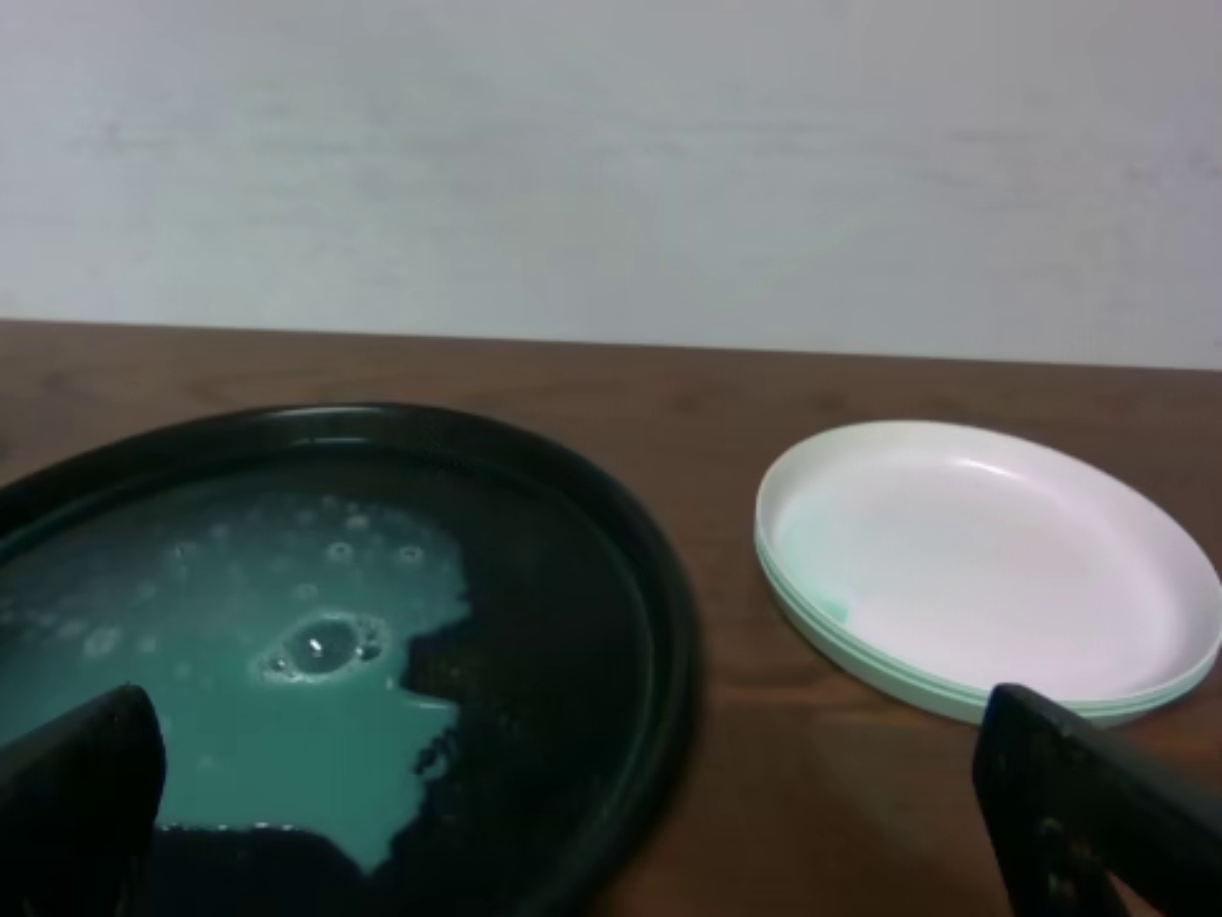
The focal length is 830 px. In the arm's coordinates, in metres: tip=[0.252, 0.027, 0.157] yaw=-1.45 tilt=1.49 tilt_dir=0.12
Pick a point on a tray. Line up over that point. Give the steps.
Tray: pixel (670, 668)
Where the gripper would land: below the image
Offset right in the image ~ 0.037 m
Offset up in the image ~ 0.175 m
Image right, in the arm's axes = (cos(yaw), sin(yaw)) = (cos(-1.45), sin(-1.45)) = (0.121, -0.993)
Image up, in the arm's axes = (-sin(yaw), cos(yaw)) = (0.993, 0.121)
Move = offset right * image right + offset up * image up = 0.037 * (0.121, -0.993) + 0.175 * (0.993, 0.121) = (0.178, -0.016) m
New position = tip + move = (0.252, 0.027) + (0.178, -0.016) = (0.430, 0.011) m
Distance to move = sqrt(0.178**2 + (-0.016)**2) = 0.179 m
Already lined up (within 0.02 m)? 0.179 >= 0.02, so no
